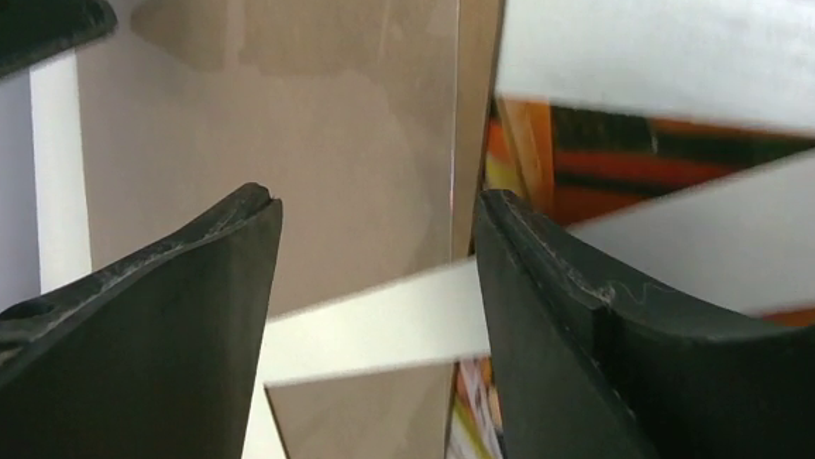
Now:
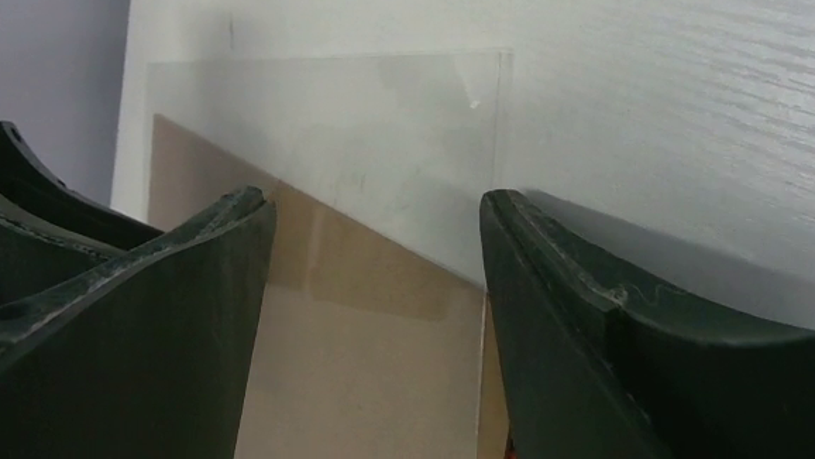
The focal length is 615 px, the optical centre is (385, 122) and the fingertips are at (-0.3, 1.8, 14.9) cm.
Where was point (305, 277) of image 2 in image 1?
[232, 60]
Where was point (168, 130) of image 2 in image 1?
out of view
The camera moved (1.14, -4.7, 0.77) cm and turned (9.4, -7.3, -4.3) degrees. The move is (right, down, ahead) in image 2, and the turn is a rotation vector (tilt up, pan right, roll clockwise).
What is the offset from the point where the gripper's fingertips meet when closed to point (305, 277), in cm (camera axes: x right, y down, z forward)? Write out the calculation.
Match in image 1: (232, 60)
Lens distortion: small
With the camera's turn undone = (232, 60) rotated by (-9.4, 7.3, 4.3) degrees = (315, 153)
Parallax in y = 153 - 277 = -124 px
Pixels from centre = 153 - 122 = 31 px
Depth = (focal length × move down - pixels from centre × move ahead) / parallax = (615 × (-4.7) - 31 × 0.77) / (-124) = (-2890.5 - 23.87) / (-124) = -2914.37 / (-124) = 23.5 cm
Right of the camera = (x - centre x) × depth / focal length = (305 - 385) × 23.5 / 615 = -3.1 cm
Down from the camera = (y - centre y) × depth / focal length = (277 - 122) × 23.5 / 615 = 5.9 cm
Offset = (right, down, depth) - fingertips = (-3.1, 5.9, 23.5) - (-0.3, 1.8, 14.9) = (-2.8, 4.1, 8.6) cm
Between the fingers? no
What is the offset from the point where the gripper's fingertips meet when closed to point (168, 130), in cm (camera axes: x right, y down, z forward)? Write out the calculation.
Match in image 1: out of view, so can't triangulate
Estimated depth ≈ 37.0 cm
Right of the camera = (x - centre x) × depth / focal length = (168 - 385) × 37.0 / 615 = -13.1 cm
Down from the camera = (y - centre y) × depth / focal length = (130 - 122) × 37.0 / 615 = 0.5 cm
Offset = (right, down, depth) - fingertips = (-13.1, 0.5, 37.0) - (-0.3, 1.8, 14.9) = (-12.8, -1.3, 22.1) cm
Between the fingers? no
